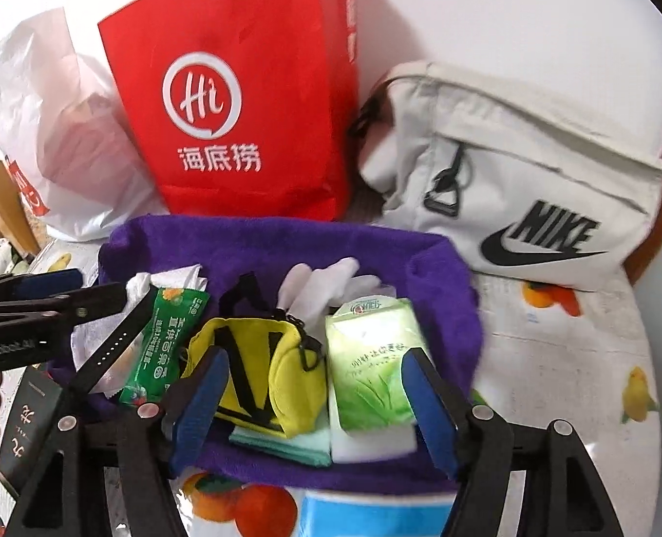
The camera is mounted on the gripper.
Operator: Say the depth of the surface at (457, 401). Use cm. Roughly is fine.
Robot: 8 centimetres.
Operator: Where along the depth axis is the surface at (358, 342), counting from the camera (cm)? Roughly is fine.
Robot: 17 centimetres.
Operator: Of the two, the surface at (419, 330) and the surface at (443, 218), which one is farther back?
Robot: The surface at (443, 218).
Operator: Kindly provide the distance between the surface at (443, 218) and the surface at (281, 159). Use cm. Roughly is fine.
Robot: 15 centimetres.
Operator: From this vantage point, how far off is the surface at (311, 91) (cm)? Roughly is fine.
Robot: 20 centimetres.
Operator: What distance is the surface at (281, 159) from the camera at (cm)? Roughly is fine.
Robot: 25 centimetres.
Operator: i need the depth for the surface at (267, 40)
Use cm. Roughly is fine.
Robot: 17 centimetres.
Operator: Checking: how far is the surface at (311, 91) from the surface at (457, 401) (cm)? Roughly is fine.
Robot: 22 centimetres.
